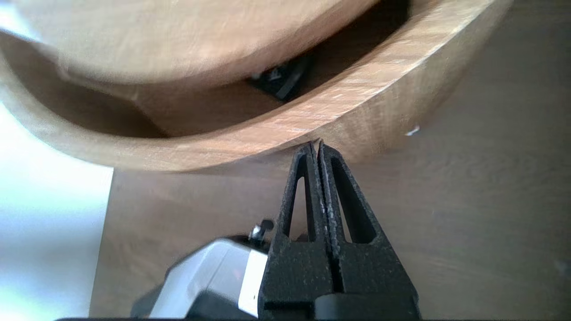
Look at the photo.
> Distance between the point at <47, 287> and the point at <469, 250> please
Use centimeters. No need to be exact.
~116cm
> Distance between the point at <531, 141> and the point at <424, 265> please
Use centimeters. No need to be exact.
~32cm
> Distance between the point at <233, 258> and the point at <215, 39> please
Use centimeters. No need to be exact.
~43cm
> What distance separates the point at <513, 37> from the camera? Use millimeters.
~574mm
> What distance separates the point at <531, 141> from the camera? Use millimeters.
~550mm
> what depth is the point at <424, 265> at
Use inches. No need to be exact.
~24in
